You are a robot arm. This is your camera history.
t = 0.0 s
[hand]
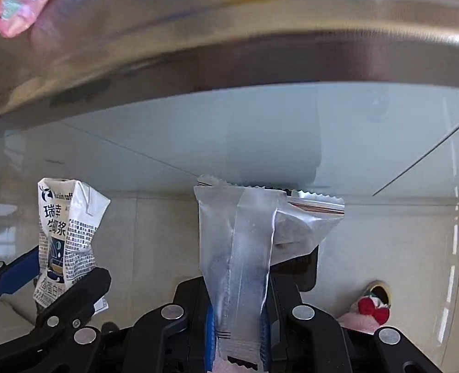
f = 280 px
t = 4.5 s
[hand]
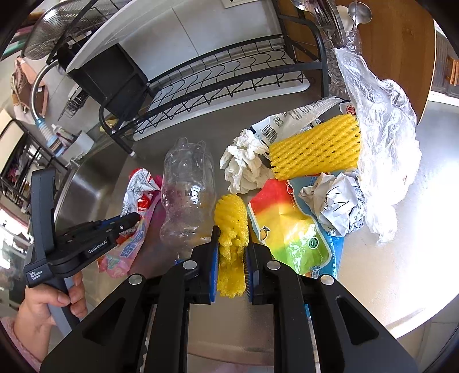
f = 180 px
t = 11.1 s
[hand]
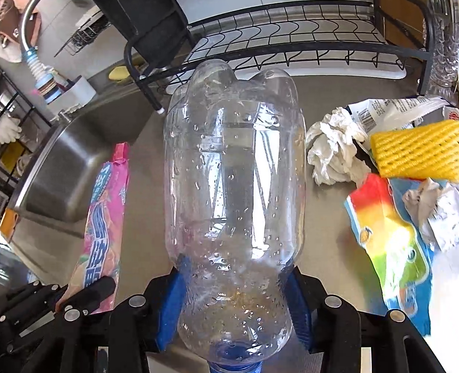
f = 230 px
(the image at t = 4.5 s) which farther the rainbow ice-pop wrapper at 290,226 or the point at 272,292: the rainbow ice-pop wrapper at 290,226
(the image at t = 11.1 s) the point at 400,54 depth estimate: 16.7 centimeters
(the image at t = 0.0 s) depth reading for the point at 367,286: 76.3 centimeters
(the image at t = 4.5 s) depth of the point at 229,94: 25.6 centimeters
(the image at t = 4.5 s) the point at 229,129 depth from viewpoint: 25.8 centimeters
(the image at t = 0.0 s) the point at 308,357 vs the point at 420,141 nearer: the point at 308,357
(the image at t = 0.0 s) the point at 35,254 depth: 16.0 centimeters
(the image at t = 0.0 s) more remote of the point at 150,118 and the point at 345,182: the point at 345,182
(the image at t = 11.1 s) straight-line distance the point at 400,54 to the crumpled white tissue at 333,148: 15.6 centimeters
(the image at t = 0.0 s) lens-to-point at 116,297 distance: 107.3 centimeters
